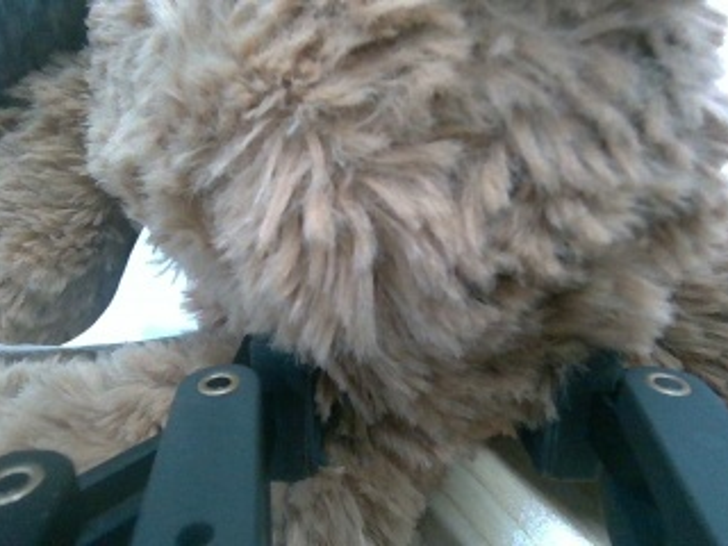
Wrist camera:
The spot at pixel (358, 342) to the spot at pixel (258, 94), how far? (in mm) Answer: approximately 37 mm
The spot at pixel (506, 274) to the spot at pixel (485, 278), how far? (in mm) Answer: approximately 3 mm
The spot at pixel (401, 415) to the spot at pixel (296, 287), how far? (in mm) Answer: approximately 29 mm
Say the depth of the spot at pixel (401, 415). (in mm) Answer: approximately 81 mm
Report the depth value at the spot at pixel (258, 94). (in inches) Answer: approximately 2.7 in
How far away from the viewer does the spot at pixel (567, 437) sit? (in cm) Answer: approximately 7.7 cm
